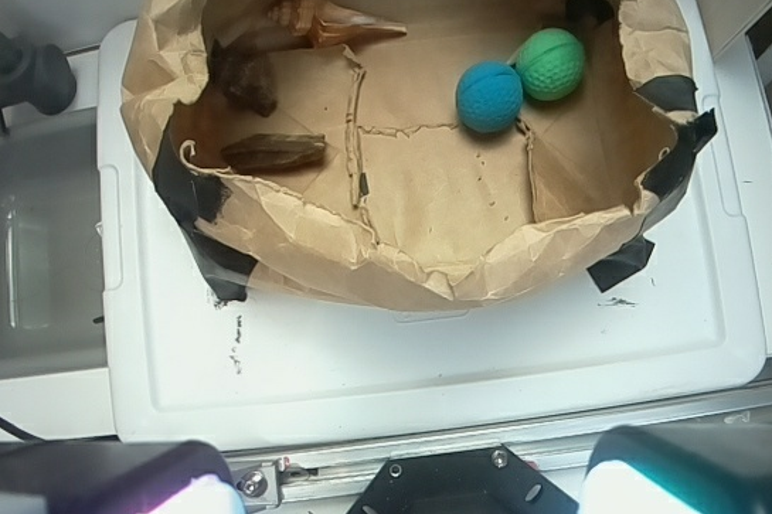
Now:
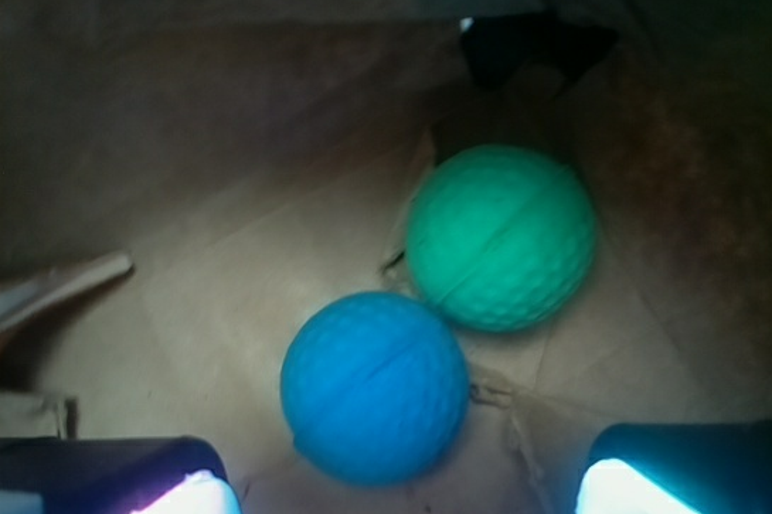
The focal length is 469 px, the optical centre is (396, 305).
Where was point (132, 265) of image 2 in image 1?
[406, 32]
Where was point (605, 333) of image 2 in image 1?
[577, 127]
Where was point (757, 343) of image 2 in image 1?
[631, 145]
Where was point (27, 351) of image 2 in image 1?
[353, 46]
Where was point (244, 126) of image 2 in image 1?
out of view
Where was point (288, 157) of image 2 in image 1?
[483, 17]
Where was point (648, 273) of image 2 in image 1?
[602, 110]
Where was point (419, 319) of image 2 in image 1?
[514, 73]
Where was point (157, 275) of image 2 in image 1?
[414, 40]
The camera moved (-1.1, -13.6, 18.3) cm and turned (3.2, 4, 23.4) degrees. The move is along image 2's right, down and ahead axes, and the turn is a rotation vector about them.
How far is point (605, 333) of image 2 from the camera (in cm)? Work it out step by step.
In image 1: (577, 127)
Lens distortion: small
Without the rotation = (577, 127) rotated by (-3.2, -4, -23.4) degrees = (461, 111)
Disparity in y = 111 - 333 = -222 px
Pixels from centre = 111 - 305 = -194 px
Depth = (focal length * move down - pixels from centre * move ahead) / disparity = (469 * (-13.6) - (-194) * 18.3) / (-222) = (-6378.4 - (-3550.2)) / (-222) = -2828.2 / (-222) = 12.7 cm
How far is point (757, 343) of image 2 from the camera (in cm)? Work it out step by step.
In image 1: (631, 145)
Lens distortion: too large to triangulate
Depth ~ 10.7 cm
